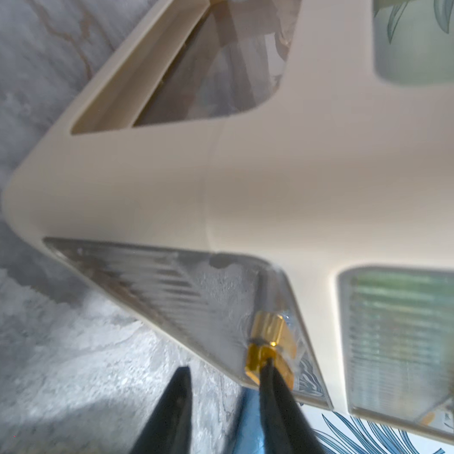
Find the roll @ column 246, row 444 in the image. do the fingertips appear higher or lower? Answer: higher
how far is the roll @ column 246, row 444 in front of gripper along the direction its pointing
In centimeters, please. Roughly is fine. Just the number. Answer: 7
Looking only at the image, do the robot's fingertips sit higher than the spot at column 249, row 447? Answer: yes
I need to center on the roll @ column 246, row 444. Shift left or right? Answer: right
